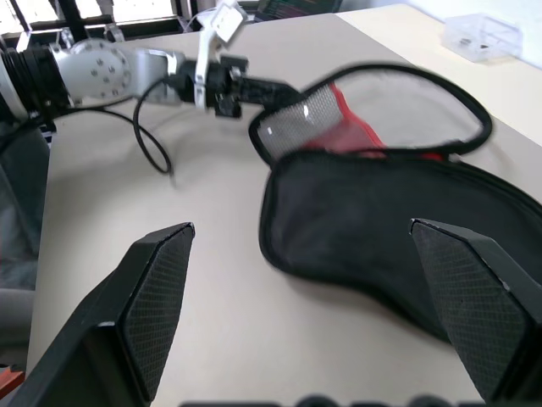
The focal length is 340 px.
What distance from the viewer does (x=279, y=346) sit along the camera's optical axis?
242 millimetres

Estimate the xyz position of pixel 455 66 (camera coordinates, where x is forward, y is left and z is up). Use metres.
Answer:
(0.586, -0.341, 0.245)

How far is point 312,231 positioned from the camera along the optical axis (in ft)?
0.965

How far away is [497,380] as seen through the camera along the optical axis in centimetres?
6.7

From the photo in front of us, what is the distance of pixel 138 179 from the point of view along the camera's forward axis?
0.362 meters

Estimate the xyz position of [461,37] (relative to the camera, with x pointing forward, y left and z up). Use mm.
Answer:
(625, -375, 317)

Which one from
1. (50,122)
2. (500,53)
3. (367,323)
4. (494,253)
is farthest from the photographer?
(500,53)

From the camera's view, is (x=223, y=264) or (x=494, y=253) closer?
(x=494, y=253)

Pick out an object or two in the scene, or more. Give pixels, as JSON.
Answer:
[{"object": "case", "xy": [381, 220]}]

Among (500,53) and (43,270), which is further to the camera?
(500,53)

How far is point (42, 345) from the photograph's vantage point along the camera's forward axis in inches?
9.66

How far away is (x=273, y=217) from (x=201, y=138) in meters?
0.162

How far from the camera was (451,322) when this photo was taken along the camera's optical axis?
0.082 metres

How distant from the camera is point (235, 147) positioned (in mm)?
400

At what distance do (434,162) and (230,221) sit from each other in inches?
8.87

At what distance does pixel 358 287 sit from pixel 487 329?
198 mm

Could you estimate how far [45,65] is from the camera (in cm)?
31.5

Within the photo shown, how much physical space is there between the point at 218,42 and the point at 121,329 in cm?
36.4
